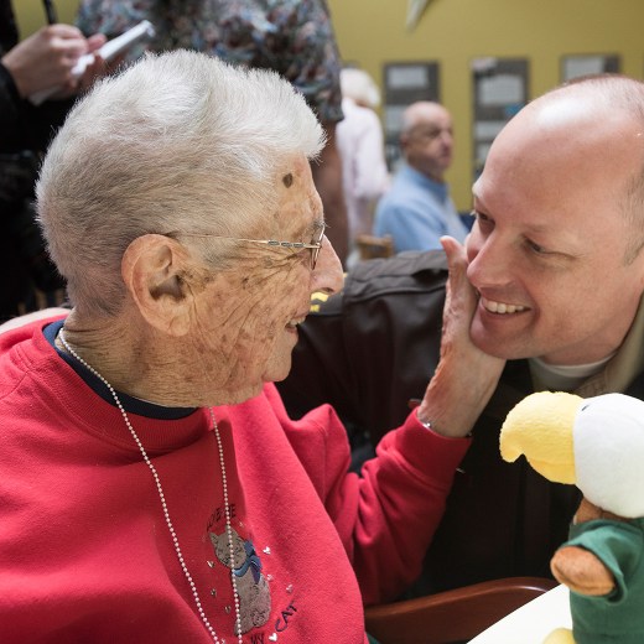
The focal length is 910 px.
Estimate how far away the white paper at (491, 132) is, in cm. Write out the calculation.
Edges: (474, 124), (505, 124)
Real size: about 23.0 cm
Size in the image = 505 - 474 = 31 px
Depth = focal length * real size / size in the image = 910 * 23.0 / 31 = 675.2 cm
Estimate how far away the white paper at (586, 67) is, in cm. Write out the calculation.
Edges: (561, 70), (605, 63)
Real size: about 31.6 cm
Size in the image = sqrt((605 - 561)^2 + (70 - 63)^2) = 45 px
Depth = focal length * real size / size in the image = 910 * 31.6 / 45 = 639.0 cm
